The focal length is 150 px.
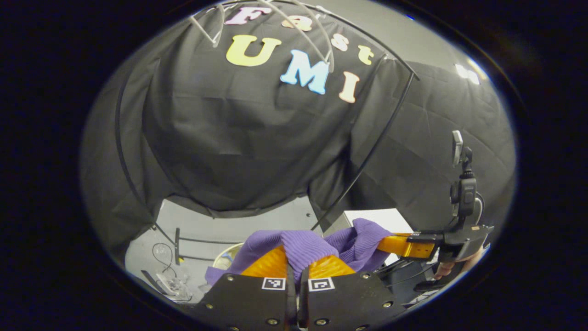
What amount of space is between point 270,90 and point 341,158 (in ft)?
2.932

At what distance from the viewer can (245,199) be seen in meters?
1.091

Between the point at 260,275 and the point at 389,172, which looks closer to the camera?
the point at 260,275

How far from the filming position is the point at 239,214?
1.058m

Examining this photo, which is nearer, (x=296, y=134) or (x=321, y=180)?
(x=296, y=134)

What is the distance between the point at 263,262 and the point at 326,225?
130.1 cm

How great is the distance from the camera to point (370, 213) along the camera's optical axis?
0.739 metres

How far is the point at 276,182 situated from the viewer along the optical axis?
112.8 centimetres

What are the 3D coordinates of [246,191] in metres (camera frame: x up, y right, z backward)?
(-0.204, -0.356, -1.059)

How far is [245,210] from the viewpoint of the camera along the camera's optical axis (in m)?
1.117

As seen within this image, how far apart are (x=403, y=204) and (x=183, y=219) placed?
1692mm

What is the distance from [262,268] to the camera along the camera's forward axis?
7.9cm

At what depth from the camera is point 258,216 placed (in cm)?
111.0

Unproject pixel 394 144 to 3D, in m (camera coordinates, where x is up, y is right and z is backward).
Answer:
(0.218, 0.838, -0.993)

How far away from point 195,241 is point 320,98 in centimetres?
142.5

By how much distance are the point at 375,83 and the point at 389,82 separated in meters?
0.127

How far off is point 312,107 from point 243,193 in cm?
86.1

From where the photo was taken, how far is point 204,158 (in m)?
0.817

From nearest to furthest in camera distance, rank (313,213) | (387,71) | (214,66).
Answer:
(214,66)
(387,71)
(313,213)

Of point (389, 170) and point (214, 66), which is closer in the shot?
point (214, 66)

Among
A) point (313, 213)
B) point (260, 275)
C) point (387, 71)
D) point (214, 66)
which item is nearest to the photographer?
point (260, 275)

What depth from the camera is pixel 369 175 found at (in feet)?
3.852

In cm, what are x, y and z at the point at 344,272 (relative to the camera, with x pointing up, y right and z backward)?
(-8.4, 3.6, -7.3)
